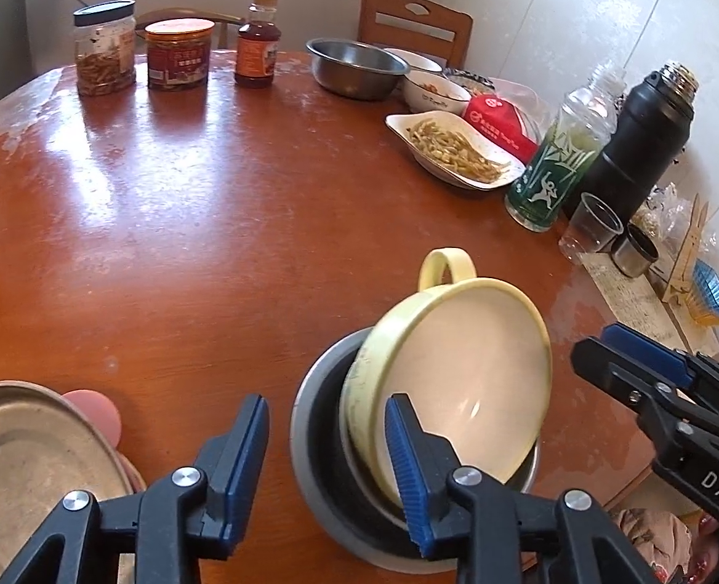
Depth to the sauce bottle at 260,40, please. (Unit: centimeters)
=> Estimated at 43.0 centimeters.
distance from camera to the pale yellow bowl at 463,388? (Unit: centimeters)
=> The depth is 18.3 centimeters.
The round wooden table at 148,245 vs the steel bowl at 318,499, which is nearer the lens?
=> The steel bowl is in front.
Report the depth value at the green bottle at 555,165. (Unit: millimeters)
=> I'd estimate 366 millimeters.
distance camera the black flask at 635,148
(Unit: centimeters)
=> It's about 36.4 centimeters away.
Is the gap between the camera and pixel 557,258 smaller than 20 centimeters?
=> no
